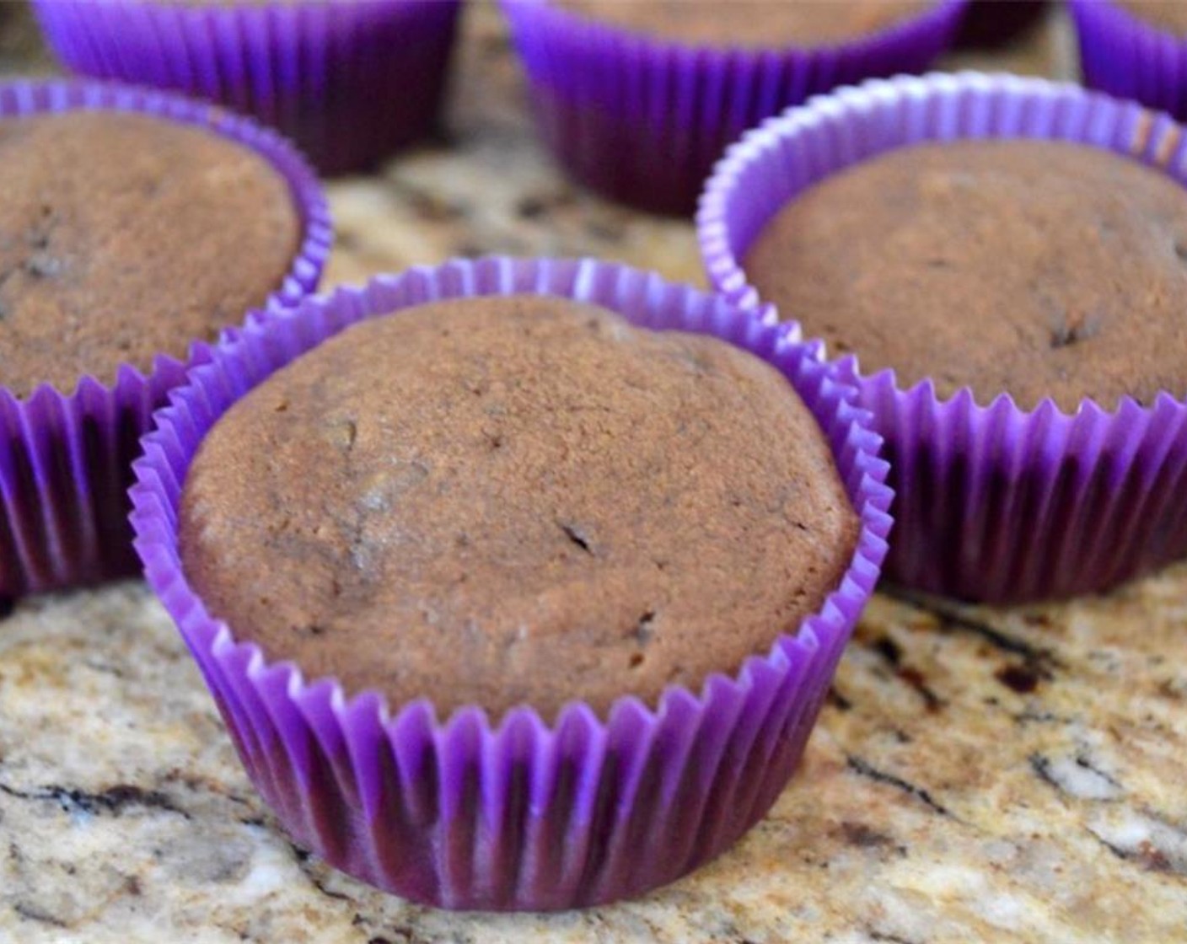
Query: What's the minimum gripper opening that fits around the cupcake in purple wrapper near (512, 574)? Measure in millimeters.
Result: 69 mm
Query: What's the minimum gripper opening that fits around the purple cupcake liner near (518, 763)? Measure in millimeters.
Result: 62 mm
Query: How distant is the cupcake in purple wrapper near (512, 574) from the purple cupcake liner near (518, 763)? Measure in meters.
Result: 0.019 m
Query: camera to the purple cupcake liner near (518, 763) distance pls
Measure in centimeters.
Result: 20.8 cm
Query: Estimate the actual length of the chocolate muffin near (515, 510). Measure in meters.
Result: 0.063 m
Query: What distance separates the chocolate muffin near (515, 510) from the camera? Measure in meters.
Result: 0.222 m
